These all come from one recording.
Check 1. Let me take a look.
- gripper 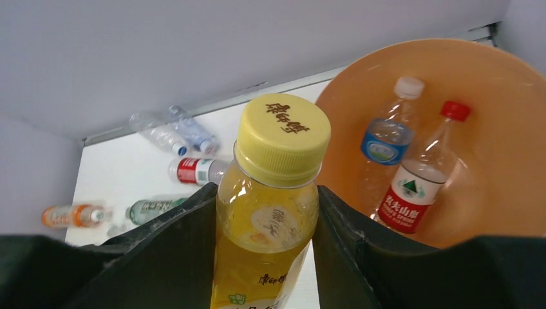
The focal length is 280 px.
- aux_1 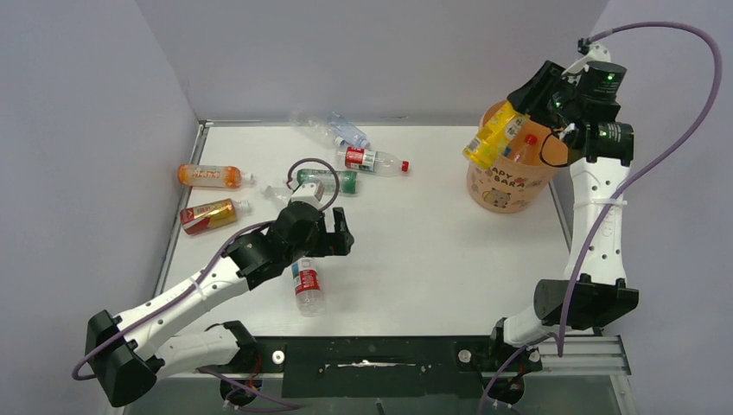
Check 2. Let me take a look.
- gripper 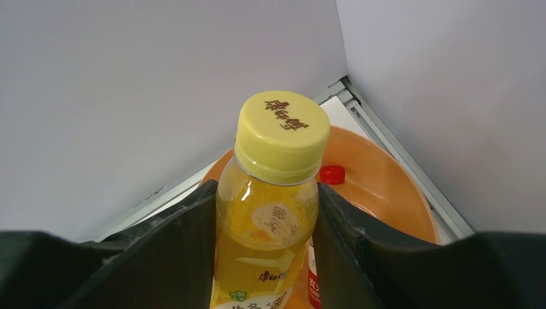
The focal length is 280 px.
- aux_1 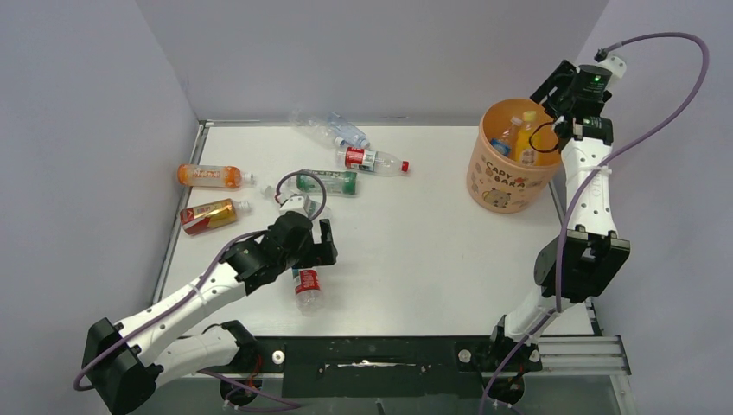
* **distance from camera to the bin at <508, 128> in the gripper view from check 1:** 0.305 meters
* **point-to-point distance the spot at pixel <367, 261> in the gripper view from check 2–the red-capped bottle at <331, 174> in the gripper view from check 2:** 0.295 meters
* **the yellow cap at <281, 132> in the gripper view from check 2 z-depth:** 0.091 meters
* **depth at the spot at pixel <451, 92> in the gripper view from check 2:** 0.304 meters
